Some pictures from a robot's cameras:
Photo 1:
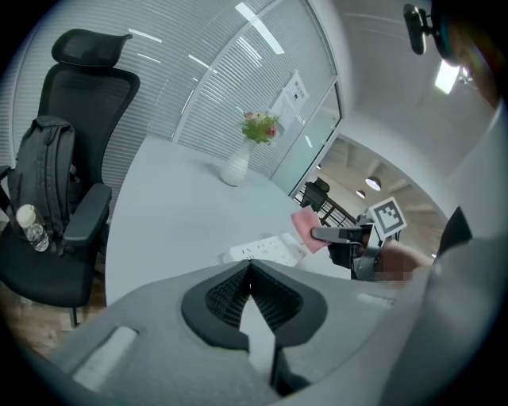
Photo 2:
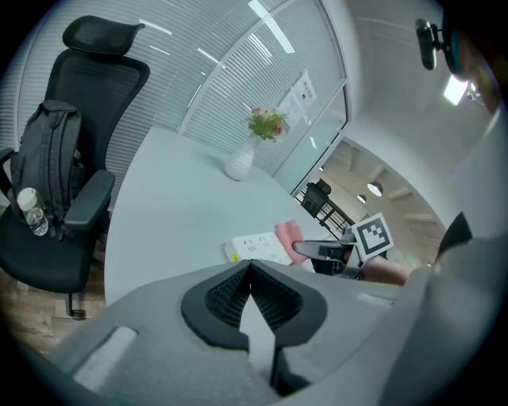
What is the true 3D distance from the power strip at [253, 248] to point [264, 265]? 10.9 centimetres
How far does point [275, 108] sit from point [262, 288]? 113.1 centimetres
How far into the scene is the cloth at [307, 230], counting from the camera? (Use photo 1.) 26.3 centimetres
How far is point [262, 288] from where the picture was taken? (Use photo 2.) 8.1 centimetres
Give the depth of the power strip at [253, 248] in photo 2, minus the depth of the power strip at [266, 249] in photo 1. -3.2 centimetres
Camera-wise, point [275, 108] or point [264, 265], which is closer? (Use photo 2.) point [264, 265]
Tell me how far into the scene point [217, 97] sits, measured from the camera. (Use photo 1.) 57.9 centimetres
